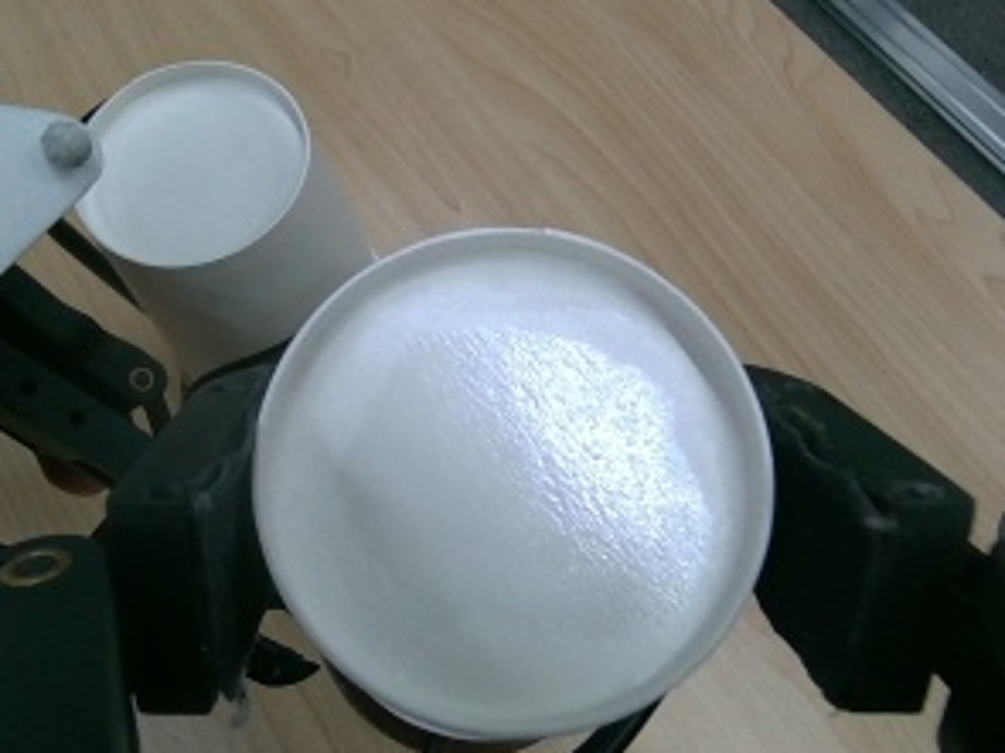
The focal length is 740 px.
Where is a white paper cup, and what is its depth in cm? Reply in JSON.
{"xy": [216, 212], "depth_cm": 16.1}
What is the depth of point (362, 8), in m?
0.367
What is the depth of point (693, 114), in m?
0.339
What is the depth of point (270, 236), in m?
0.160
